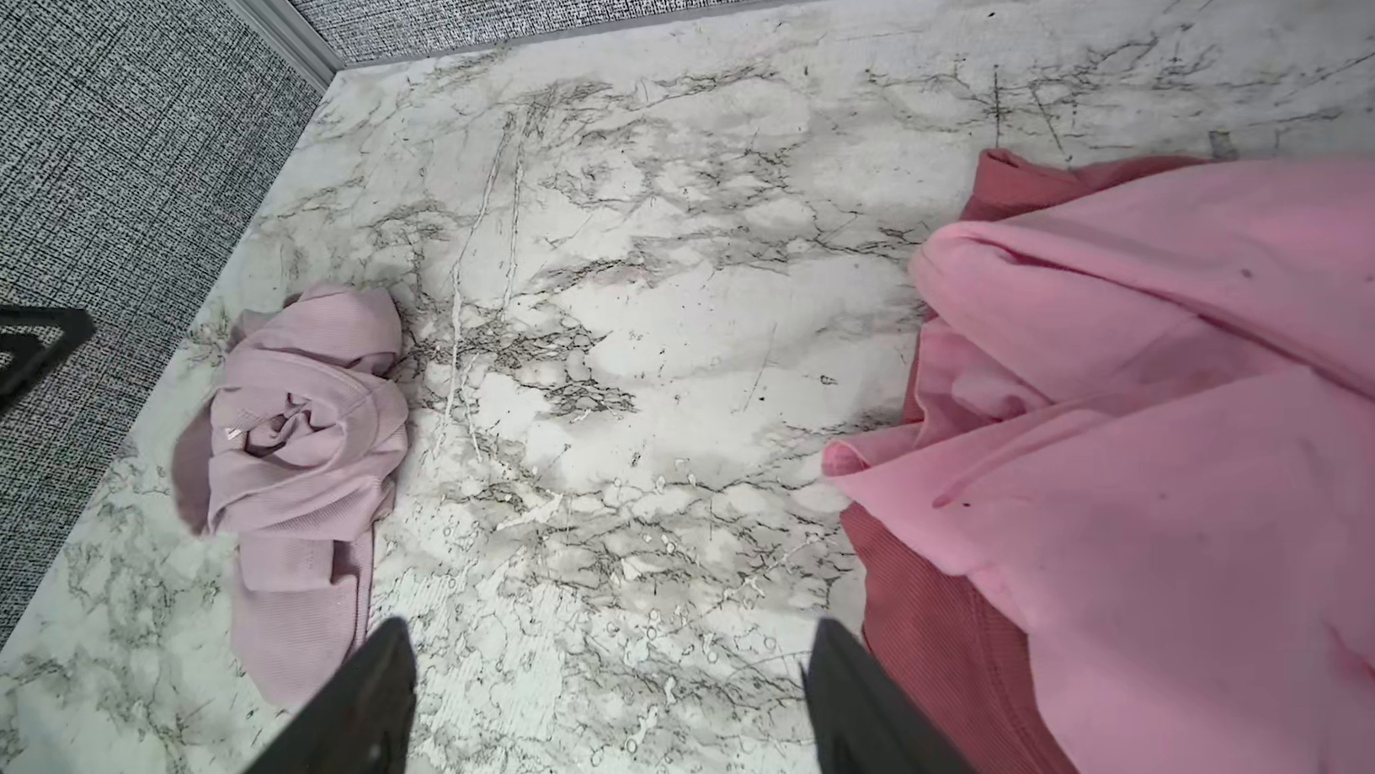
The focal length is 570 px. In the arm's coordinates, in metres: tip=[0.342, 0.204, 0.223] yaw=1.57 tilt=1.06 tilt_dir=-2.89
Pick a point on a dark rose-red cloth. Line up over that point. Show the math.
Dark rose-red cloth: pixel (957, 657)
Going straight down, the gripper lands at: (796, 676)
Error right in the picture ≈ 0.065 m
Error up in the picture ≈ 0.004 m
Picture right, in the arm's axes = (cos(yaw), sin(yaw)) = (cos(1.57), sin(1.57)) = (0.001, 1.000)
Picture up, in the arm's axes = (-sin(yaw), cos(yaw)) = (-1.000, 0.001)
Move = error right × picture right + error up × picture up = 0.065 × (0.001, 1.000) + 0.004 × (-1.000, 0.001) = (-0.004, 0.065) m
New position = tip + move = (0.342, 0.204) + (-0.004, 0.065) = (0.338, 0.269) m
Distance to move = √((-0.004)² + 0.065²) = 0.065 m
Lined up already (within 0.02 m)? 0.065 ≥ 0.02, so no
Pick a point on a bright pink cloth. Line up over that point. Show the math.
Bright pink cloth: pixel (1194, 403)
Going straight down, the gripper lands at: (796, 676)
Error right in the picture ≈ 0.131 m
Error up in the picture ≈ 0.056 m
Picture right, in the arm's axes = (cos(yaw), sin(yaw)) = (cos(1.57), sin(1.57)) = (0.001, 1.000)
Picture up, in the arm's axes = (-sin(yaw), cos(yaw)) = (-1.000, 0.001)
Move = error right × picture right + error up × picture up = 0.131 × (0.001, 1.000) + 0.056 × (-1.000, 0.001) = (-0.056, 0.131) m
New position = tip + move = (0.342, 0.204) + (-0.056, 0.131) = (0.286, 0.335) m
Distance to move = √((-0.056)² + 0.131²) = 0.142 m
Lined up already (within 0.02 m)? 0.142 ≥ 0.02, so no
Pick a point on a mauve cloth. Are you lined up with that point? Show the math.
Mauve cloth: pixel (303, 439)
Going straight down, the gripper lands at: (796, 676)
Error right in the picture ≈ -0.297 m
Error up in the picture ≈ 0.137 m
Picture right, in the arm's axes = (cos(yaw), sin(yaw)) = (cos(1.57), sin(1.57)) = (0.001, 1.000)
Picture up, in the arm's axes = (-sin(yaw), cos(yaw)) = (-1.000, 0.001)
Move = error right × picture right + error up × picture up = -0.297 × (0.001, 1.000) + 0.137 × (-1.000, 0.001) = (-0.137, -0.297) m
New position = tip + move = (0.342, 0.204) + (-0.137, -0.297) = (0.205, -0.093) m
Distance to move = √((-0.137)² + (-0.297)²) = 0.327 m
Lined up (within 0.02 m)? 0.327 ≥ 0.02, so no
